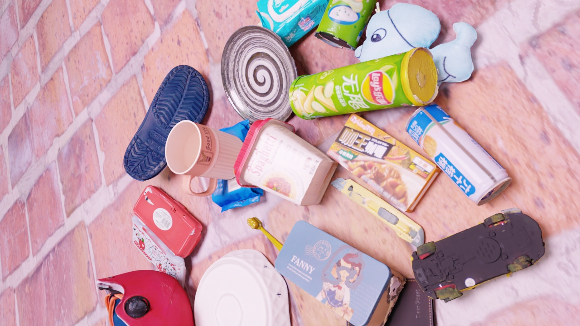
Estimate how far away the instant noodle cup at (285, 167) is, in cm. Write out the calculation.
Edge pixels: (242, 146), (330, 181)
Physical span ≈ 14.8 cm
Span in the image = sqrt((330 - 242)^2 + (181 - 146)^2) = 95 px
Focal length ≈ 420 px
Depth = focal length * physical span / span in the image = 420 * 14.8 / 95 = 65.4 cm
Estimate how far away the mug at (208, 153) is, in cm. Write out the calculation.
Edge pixels: (165, 144), (242, 144)
Physical span ≈ 12.6 cm
Span in the image = 242 - 165 = 77 px
Depth = focal length * physical span / span in the image = 420 * 12.6 / 77 = 68.7 cm
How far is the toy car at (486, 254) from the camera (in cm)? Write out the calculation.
Edge pixels: (415, 280), (540, 228)
Physical span ≈ 16.0 cm
Span in the image = sqrt((540 - 415)^2 + (280 - 228)^2) = 135 px
Depth = focal length * physical span / span in the image = 420 * 16.0 / 135 = 49.8 cm
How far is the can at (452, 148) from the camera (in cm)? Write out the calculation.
Edge pixels: (414, 111), (498, 194)
Physical span ≈ 14.7 cm
Span in the image = sqrt((498 - 414)^2 + (194 - 111)^2) = 118 px
Depth = focal length * physical span / span in the image = 420 * 14.7 / 118 = 52.3 cm
